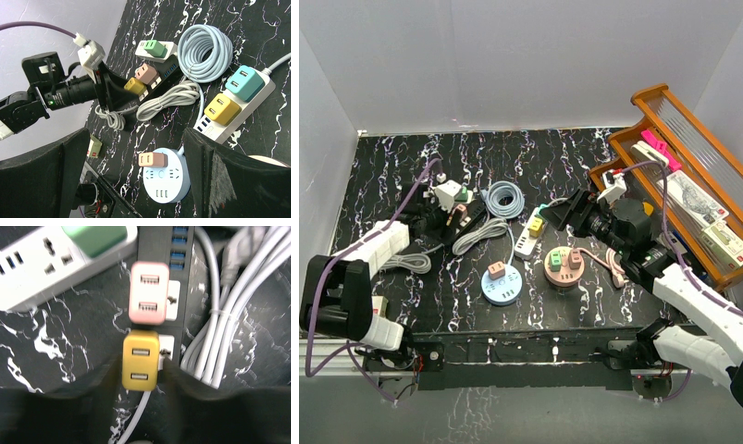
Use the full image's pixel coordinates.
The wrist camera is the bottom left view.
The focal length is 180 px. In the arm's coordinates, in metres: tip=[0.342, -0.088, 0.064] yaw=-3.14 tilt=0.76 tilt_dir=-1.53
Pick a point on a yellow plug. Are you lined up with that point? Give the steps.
Yellow plug: pixel (140, 366)
Spot straight below the gripper: (140, 358)
Offset right in the picture: about 0.002 m
Offset up in the picture: about 0.001 m
Picture right, in the arm's axes = (cos(yaw), sin(yaw)) = (cos(-3.14), sin(-3.14)) = (-1.000, -0.002)
Picture up, in the arm's axes = (-sin(yaw), cos(yaw)) = (0.002, -1.000)
Move = offset right * picture right + offset up * picture up = 0.002 * (-1.000, -0.002) + 0.001 * (0.002, -1.000) = (-0.002, -0.001) m
Target = tip + move = (0.342, -0.088) + (-0.002, -0.001) = (0.340, -0.089) m
Length of the move = sqrt((-0.002)^2 + (-0.001)^2) = 0.002 m
Lined up (within 0.02 m)? 0.002 < 0.02, so yes
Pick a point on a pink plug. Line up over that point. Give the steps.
Pink plug: pixel (148, 293)
Spot straight below the gripper: (140, 358)
Offset right in the picture: about 0.008 m
Offset up in the picture: about 0.050 m
Picture right, in the arm's axes = (cos(yaw), sin(yaw)) = (cos(-3.14), sin(-3.14)) = (-1.000, -0.002)
Picture up, in the arm's axes = (-sin(yaw), cos(yaw)) = (0.002, -1.000)
Move = offset right * picture right + offset up * picture up = 0.008 * (-1.000, -0.002) + 0.050 * (0.002, -1.000) = (-0.008, -0.050) m
Target = tip + move = (0.342, -0.088) + (-0.008, -0.050) = (0.334, -0.138) m
Length of the move = sqrt((-0.008)^2 + (-0.050)^2) = 0.051 m
Lined up before moving (within 0.02 m)? 0.051 >= 0.02, so no
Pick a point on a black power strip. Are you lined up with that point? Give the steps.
Black power strip: pixel (154, 244)
Spot straight below the gripper: (140, 358)
Offset right in the picture: about 0.012 m
Offset up in the picture: about 0.099 m
Picture right, in the arm's axes = (cos(yaw), sin(yaw)) = (cos(-3.14), sin(-3.14)) = (-1.000, -0.002)
Picture up, in the arm's axes = (-sin(yaw), cos(yaw)) = (0.002, -1.000)
Move = offset right * picture right + offset up * picture up = 0.012 * (-1.000, -0.002) + 0.099 * (0.002, -1.000) = (-0.012, -0.099) m
Target = tip + move = (0.342, -0.088) + (-0.012, -0.099) = (0.330, -0.187) m
Length of the move = sqrt((-0.012)^2 + (-0.099)^2) = 0.100 m
Lined up (within 0.02 m)? 0.100 >= 0.02, so no
